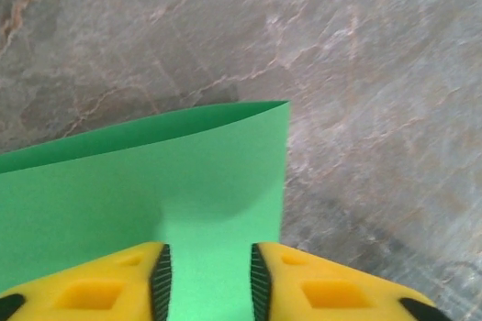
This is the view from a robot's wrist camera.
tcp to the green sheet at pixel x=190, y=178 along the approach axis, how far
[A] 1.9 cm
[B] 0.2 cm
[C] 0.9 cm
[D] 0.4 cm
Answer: A
